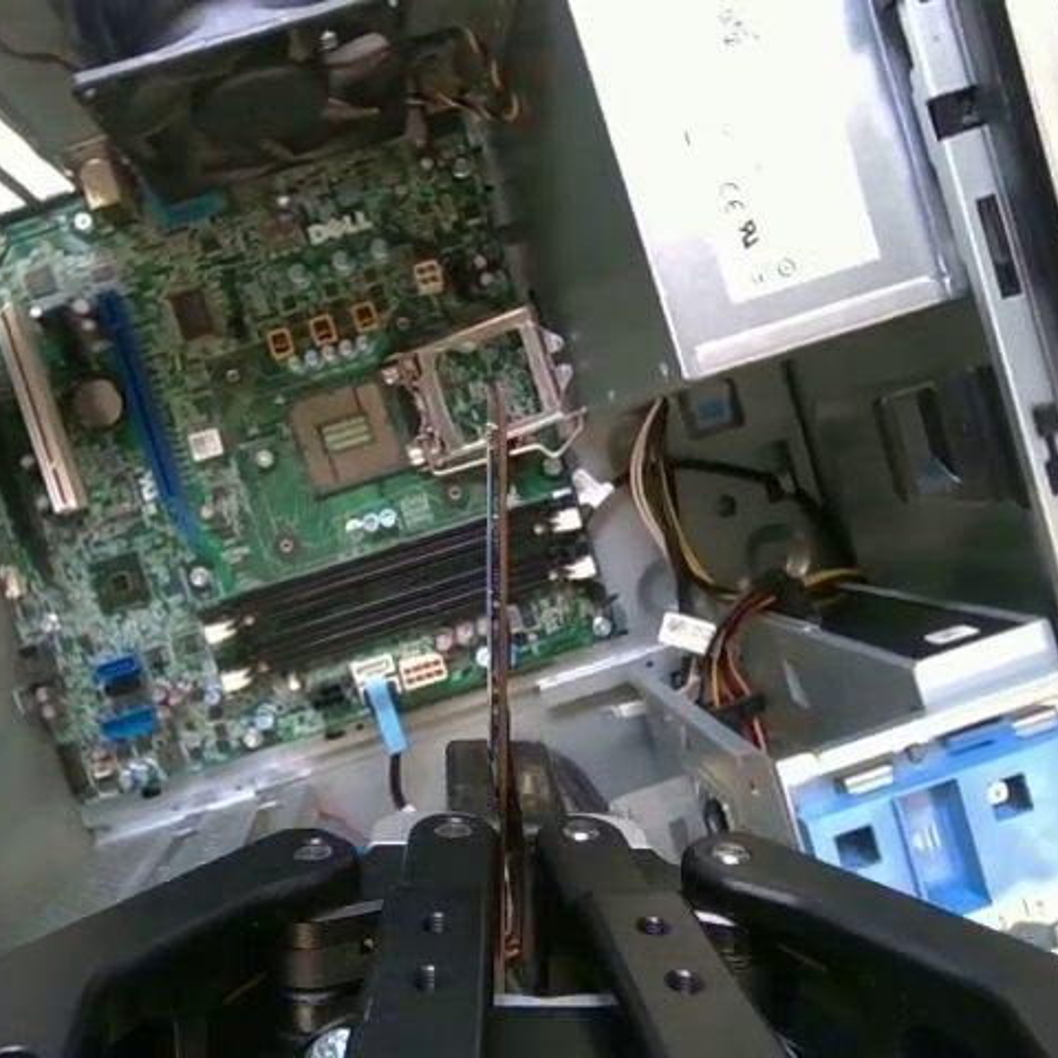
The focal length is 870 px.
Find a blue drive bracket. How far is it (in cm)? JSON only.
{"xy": [990, 814], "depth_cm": 22.8}
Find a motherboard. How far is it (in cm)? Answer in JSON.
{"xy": [217, 402], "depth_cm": 36.5}
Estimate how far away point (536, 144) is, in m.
0.30
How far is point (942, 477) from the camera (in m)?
0.24
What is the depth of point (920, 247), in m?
0.23
